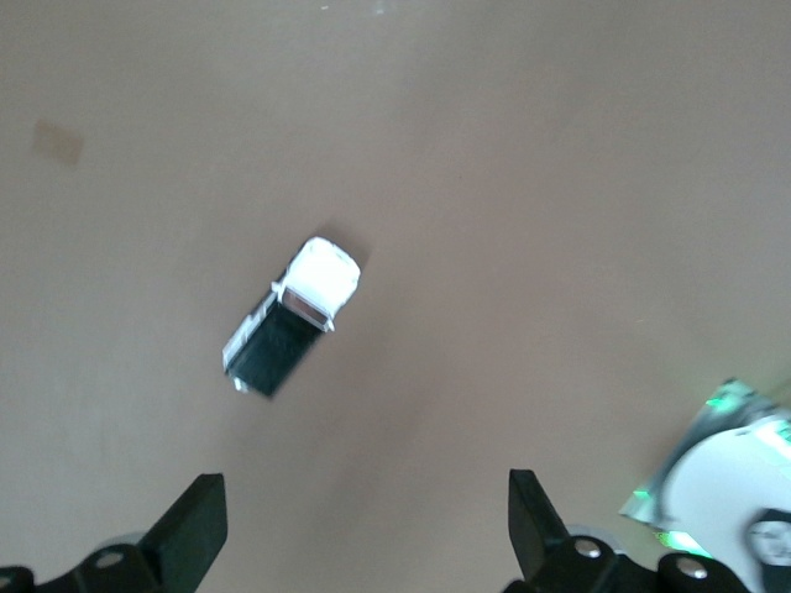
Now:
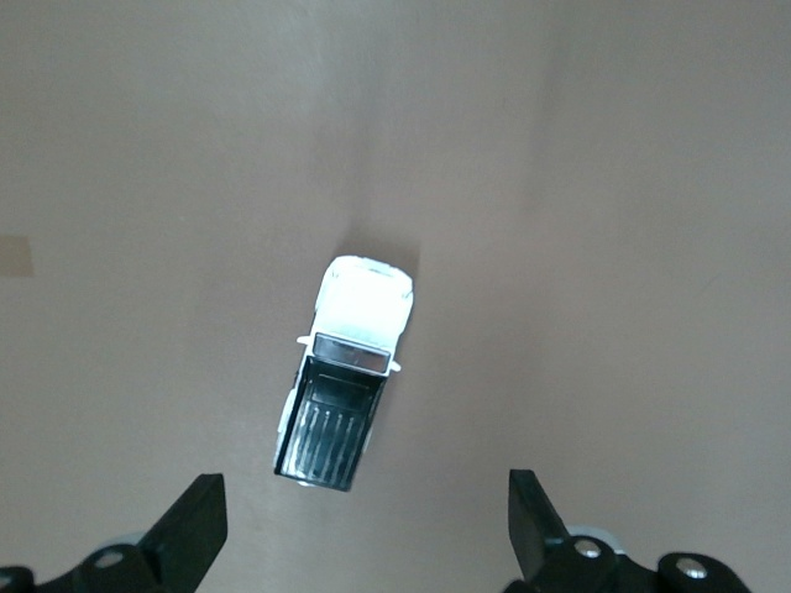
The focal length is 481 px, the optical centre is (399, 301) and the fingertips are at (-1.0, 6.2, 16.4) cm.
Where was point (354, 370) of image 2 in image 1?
[304, 319]
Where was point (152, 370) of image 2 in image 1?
[145, 272]
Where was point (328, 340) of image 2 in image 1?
[292, 295]
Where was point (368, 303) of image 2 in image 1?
[327, 277]
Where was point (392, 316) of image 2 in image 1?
[339, 292]
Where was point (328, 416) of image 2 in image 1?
[276, 344]
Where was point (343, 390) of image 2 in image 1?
[293, 330]
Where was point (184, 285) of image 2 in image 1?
[193, 218]
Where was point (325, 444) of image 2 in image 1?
[267, 363]
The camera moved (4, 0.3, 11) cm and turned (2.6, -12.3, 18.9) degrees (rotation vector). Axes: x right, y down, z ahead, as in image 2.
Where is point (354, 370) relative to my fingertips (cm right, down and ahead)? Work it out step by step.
In image 1: (304, 319)
Lens distortion: small
Corrected for the turn = (304, 319) rotated by (-2.6, 12.3, -18.9) degrees = (421, 353)
Shift in x = 421 - 354 = 67 px
Pixels from centre = 421 - 399 = 22 px
Depth = (focal length · move right - pixels from centre · move ahead) / shift = (481 · 4 - 22 · 11) / 67 = (1924 - 242) / 67 = 1682 / 67 = 25.1 cm
Right of the camera = (x - centre x) · depth / focal length = (354 - 399) · 25.1 / 481 = -2.3 cm
Down from the camera = (y - centre y) · depth / focal length = (370 - 301) · 25.1 / 481 = 3.6 cm
From the fingertips = (right, down, depth) - fingertips = (-2.3, 3.6, 25.1) - (-1.0, 6.2, 16.4) = (-1.3, -2.6, 8.7) cm
Between the fingers? no
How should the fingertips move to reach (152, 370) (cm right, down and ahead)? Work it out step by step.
In image 1: (145, 272)
Lens distortion: small
Corrected for the turn = (145, 272) rotated by (-2.6, 12.3, -18.9) degrees = (271, 356)
Shift in x = 271 - 152 = 119 px
Pixels from centre = 271 - 399 = -128 px
Depth = (focal length · move right - pixels from centre · move ahead) / shift = (481 · 4 - (-128) · 11) / 119 = (1924 - (-1408)) / 119 = 3332 / 119 = 28.0 cm
Right of the camera = (x - centre x) · depth / focal length = (152 - 399) · 28.0 / 481 = -14.4 cm
Down from the camera = (y - centre y) · depth / focal length = (370 - 301) · 28.0 / 481 = 4.0 cm
From the fingertips = (right, down, depth) - fingertips = (-14.4, 4.0, 28.0) - (-1.0, 6.2, 16.4) = (-13.4, -2.2, 11.6) cm
Between the fingers? no
